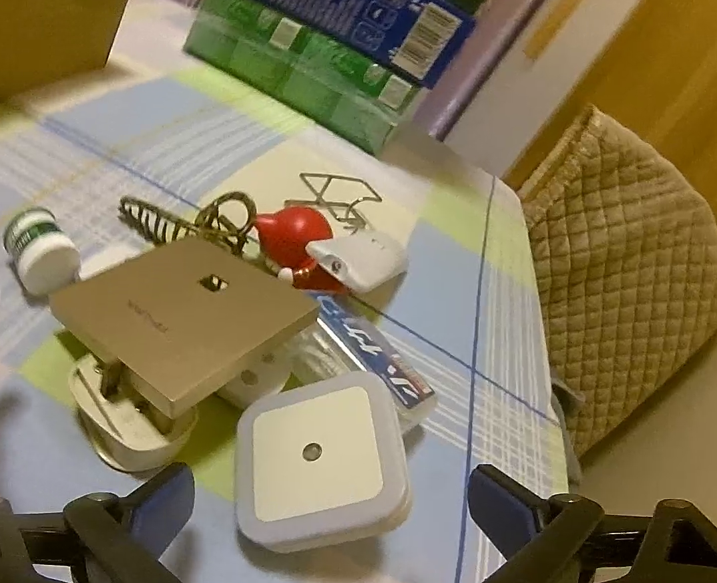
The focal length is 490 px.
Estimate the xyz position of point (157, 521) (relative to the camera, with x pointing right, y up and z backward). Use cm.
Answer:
(-4.3, -4.9, -9.3)

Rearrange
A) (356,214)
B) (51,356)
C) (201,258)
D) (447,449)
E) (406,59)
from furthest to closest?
(406,59) > (356,214) > (447,449) > (201,258) > (51,356)

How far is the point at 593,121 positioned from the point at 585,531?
2.155ft

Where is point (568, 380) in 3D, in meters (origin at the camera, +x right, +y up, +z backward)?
(0.353, -0.142, -0.779)

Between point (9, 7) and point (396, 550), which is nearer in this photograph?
point (396, 550)

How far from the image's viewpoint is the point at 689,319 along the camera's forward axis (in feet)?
2.286

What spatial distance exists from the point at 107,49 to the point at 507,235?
480 mm

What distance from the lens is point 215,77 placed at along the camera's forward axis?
503 mm

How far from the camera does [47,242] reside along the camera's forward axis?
0.195 m

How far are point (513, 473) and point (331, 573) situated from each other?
0.496 feet

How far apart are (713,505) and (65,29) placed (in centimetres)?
99.2

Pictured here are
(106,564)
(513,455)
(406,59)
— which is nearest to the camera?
(106,564)

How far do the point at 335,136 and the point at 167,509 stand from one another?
1.579 ft

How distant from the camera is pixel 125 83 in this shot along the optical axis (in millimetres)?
402

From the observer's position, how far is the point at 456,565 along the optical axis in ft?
0.714

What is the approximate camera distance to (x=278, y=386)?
0.229 m

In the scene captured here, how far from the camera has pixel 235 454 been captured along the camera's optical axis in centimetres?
20.5

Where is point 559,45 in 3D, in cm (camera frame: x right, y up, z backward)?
(38.0, 47.5, -81.5)

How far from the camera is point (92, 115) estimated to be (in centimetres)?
34.1

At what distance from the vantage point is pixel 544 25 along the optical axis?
930 millimetres

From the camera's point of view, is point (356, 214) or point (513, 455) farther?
point (356, 214)

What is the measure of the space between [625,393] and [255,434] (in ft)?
2.560

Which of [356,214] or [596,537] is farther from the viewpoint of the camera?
[356,214]
